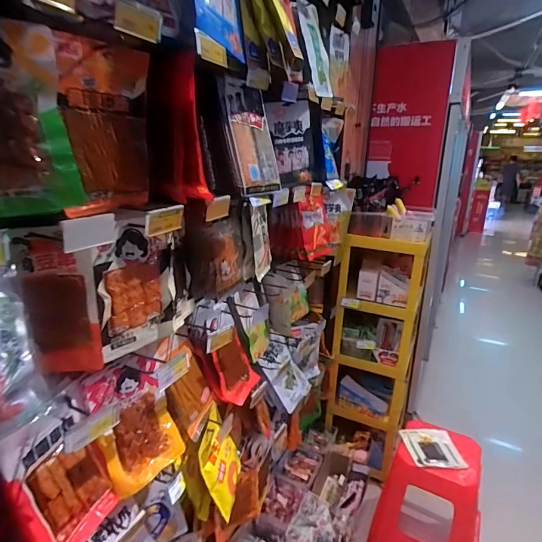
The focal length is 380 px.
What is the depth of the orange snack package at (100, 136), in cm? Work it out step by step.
Edge pixels: (100, 41), (112, 211)
Real size ≈ 28.0 cm
Size in pixels = √((112 − 100)² + (211 − 41)²) = 170 px
Distance from the camera = focal length × real size / size in pixels = 380 × 28.0 / 170 = 62.6 cm
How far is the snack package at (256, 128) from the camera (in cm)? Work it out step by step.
Edge pixels: (235, 79), (259, 189)
Real size ≈ 25.8 cm
Size in pixels = √((259 − 235)² + (189 − 79)²) = 113 px
Distance from the camera = focal length × real size / size in pixels = 380 × 25.8 / 113 = 86.8 cm
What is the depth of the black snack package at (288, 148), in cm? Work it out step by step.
Edge pixels: (283, 102), (294, 185)
Real size ≈ 25.9 cm
Size in pixels = √((294 − 283)² + (185 − 102)²) = 84 px
Distance from the camera = focal length × real size / size in pixels = 380 × 25.9 / 84 = 117.2 cm
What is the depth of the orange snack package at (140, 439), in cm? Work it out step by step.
Edge pixels: (163, 396), (119, 498)
Real size ≈ 23.6 cm
Size in pixels = √((163 − 119)² + (498 − 396)²) = 111 px
Distance from the camera = focal length × real size / size in pixels = 380 × 23.6 / 111 = 80.8 cm
